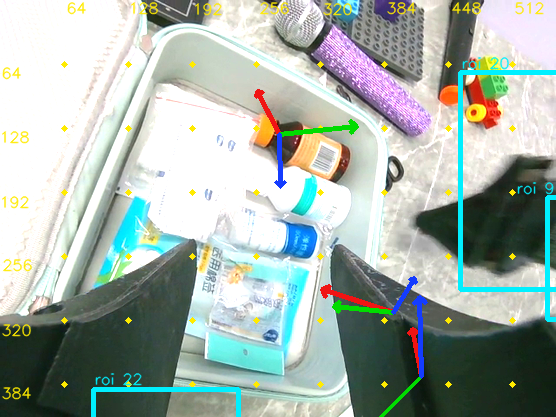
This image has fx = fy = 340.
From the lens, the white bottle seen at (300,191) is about 313 millimetres away.
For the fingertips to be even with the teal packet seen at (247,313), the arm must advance 31 millimetres.
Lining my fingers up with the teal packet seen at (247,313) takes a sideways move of 18 millimetres left.
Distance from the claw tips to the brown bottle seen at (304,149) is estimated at 196 millimetres.
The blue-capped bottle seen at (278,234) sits 158 millimetres from the gripper's fingertips.
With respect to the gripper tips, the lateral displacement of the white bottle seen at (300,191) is 26 millimetres right.
